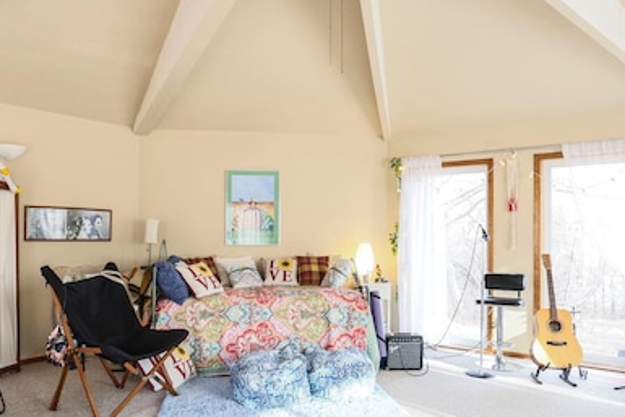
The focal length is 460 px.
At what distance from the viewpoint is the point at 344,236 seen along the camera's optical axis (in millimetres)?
5486

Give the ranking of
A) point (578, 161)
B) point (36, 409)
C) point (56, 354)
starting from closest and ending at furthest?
point (36, 409) < point (56, 354) < point (578, 161)

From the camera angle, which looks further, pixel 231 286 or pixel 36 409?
pixel 231 286

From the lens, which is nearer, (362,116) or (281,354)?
(281,354)

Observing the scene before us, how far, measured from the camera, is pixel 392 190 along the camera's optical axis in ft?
18.5

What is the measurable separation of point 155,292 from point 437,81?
3429 millimetres

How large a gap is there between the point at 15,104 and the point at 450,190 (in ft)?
14.9

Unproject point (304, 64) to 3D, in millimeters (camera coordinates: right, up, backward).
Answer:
(-99, 1427, -4704)

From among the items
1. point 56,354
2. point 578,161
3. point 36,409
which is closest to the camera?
point 36,409

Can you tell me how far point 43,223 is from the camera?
14.4ft

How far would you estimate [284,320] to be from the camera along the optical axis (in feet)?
13.1

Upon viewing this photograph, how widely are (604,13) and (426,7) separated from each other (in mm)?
1262

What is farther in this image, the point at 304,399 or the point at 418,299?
the point at 418,299

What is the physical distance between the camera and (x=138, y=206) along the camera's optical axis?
5.31 m

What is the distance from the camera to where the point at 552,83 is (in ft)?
14.4

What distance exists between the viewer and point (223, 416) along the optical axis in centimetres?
293

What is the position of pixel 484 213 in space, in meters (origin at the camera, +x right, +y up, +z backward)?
(1.84, -0.07, -5.12)

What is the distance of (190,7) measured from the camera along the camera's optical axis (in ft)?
11.9

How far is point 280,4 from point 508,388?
12.3 ft

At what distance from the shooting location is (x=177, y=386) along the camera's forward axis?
348cm

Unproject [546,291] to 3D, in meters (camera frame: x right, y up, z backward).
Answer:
(2.33, -0.85, -4.73)

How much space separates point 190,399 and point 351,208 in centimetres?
300

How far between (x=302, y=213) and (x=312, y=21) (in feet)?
6.87
